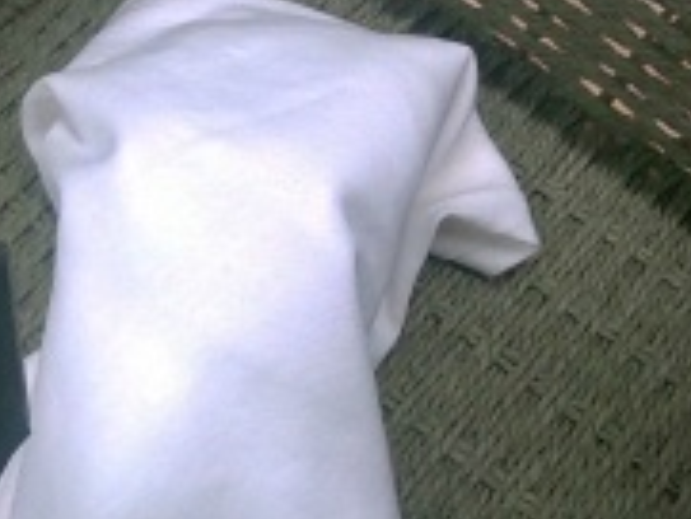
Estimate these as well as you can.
Q: How far is the cloth at column 238, row 337 from where the picture was taken?
A: ~154 millimeters
Q: How do pixel column 658, row 215 and pixel column 227, row 345 compare, which is closer to the camera?
A: pixel column 227, row 345
Q: Find the distance between pixel column 36, row 421 and the camera.
A: ~159 millimeters
